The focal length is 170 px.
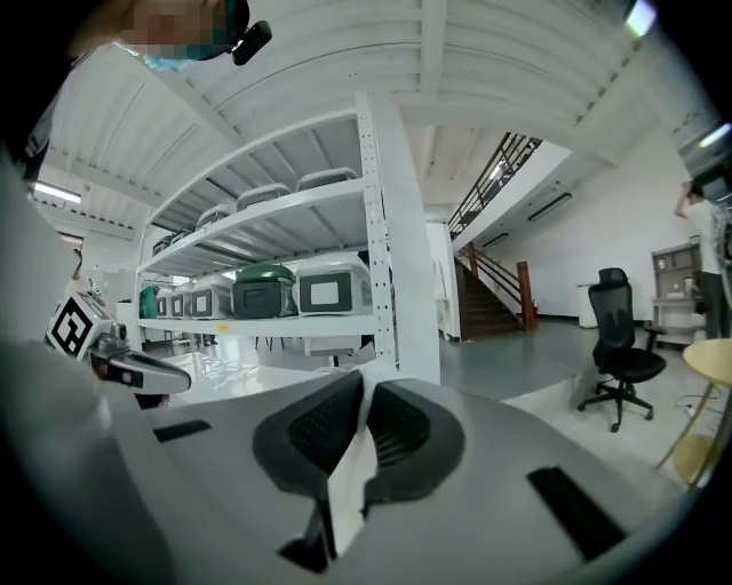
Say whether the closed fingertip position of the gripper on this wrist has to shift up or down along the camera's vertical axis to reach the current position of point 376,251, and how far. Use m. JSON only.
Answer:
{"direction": "up", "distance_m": 0.157}

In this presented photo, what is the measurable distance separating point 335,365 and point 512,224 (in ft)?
17.192

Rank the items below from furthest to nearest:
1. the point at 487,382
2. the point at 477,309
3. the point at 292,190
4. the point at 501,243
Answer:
the point at 501,243 > the point at 477,309 > the point at 487,382 > the point at 292,190

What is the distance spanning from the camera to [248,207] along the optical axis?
709mm

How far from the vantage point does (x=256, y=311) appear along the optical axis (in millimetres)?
685

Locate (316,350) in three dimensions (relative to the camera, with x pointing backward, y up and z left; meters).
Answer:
(-1.514, -0.556, 0.473)

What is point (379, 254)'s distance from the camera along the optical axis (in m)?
0.468

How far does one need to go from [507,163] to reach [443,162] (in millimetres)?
3792

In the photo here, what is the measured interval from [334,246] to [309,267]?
471 mm

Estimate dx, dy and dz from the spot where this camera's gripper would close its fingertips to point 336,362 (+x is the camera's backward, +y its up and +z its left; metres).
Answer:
(-1.581, -0.695, 0.309)

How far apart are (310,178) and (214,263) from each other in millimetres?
1040

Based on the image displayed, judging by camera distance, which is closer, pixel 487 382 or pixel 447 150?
pixel 487 382

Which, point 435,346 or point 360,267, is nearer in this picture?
point 360,267

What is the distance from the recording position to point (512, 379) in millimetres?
1145

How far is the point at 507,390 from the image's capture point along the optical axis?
1.028m

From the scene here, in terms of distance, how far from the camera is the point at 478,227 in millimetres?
4049

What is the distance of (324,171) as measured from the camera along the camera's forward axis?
67.9 cm

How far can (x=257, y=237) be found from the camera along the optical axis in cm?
79.1

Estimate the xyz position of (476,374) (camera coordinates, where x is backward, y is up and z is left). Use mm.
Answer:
(-1432, -822, -1056)

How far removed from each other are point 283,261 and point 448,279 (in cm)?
269.9

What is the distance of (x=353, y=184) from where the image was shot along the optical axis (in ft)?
1.622

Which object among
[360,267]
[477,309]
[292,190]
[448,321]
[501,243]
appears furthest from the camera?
[501,243]

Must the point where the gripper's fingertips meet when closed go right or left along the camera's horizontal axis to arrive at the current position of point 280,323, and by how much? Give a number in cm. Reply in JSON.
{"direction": "left", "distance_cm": 25.7}

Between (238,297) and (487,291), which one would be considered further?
(487,291)

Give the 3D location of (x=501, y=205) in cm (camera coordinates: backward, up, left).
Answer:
(-291.5, 179.1, -282.0)

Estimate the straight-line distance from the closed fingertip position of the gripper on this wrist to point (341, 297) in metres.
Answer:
0.530

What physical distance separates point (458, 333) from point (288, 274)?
9.457ft
